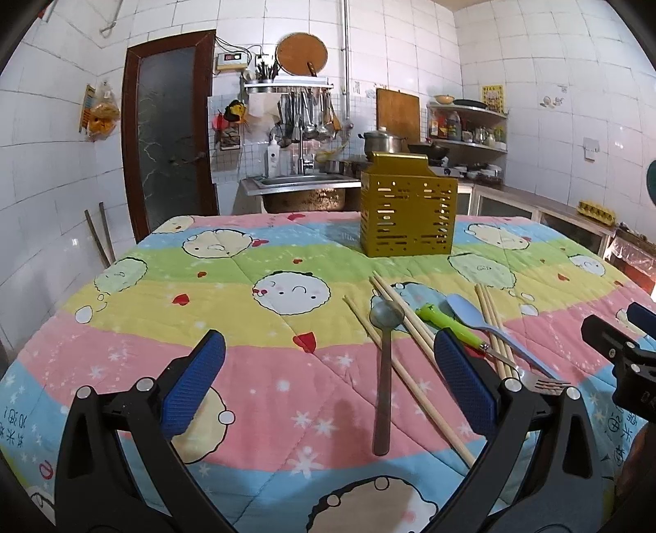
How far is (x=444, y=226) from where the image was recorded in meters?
0.382

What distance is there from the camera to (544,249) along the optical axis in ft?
1.294

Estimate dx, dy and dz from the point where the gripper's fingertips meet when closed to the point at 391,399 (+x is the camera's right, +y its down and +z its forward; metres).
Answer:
(0.046, 0.065, 0.030)

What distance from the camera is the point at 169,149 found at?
1282mm

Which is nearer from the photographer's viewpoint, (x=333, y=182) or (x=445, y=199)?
(x=445, y=199)

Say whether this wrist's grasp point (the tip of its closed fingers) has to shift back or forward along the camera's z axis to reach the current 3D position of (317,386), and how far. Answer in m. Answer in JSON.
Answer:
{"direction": "forward", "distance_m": 0.047}

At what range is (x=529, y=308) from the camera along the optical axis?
9.58 inches

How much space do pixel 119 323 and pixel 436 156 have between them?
1826mm

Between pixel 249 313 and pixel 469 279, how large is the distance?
0.950ft

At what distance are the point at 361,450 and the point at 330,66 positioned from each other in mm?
1972

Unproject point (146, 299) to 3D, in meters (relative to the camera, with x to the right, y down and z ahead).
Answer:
(-0.235, 0.049, 0.263)

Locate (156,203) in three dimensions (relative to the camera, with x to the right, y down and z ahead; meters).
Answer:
(-1.145, -0.388, 1.385)

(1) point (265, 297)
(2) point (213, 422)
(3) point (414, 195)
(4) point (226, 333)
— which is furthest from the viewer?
(3) point (414, 195)

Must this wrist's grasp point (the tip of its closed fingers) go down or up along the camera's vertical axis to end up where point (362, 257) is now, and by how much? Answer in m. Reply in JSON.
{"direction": "up", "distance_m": 0.041}

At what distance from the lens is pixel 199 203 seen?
1.499 m

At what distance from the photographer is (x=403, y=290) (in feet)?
0.992

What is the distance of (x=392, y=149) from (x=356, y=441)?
1.558 metres

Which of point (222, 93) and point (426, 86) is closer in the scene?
point (222, 93)

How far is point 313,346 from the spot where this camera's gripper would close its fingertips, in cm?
9.9

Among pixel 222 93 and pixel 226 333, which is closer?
pixel 226 333

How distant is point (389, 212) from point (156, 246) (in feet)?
1.420

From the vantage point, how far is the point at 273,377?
0.603 ft

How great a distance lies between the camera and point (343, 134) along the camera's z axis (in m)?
1.612

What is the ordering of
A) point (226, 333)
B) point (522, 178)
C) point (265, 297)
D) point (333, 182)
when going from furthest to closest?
point (522, 178), point (333, 182), point (265, 297), point (226, 333)

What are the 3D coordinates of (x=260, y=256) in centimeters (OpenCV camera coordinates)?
(-10.7, -0.8, 39.0)

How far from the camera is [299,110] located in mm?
1420

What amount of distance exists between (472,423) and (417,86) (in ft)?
7.771
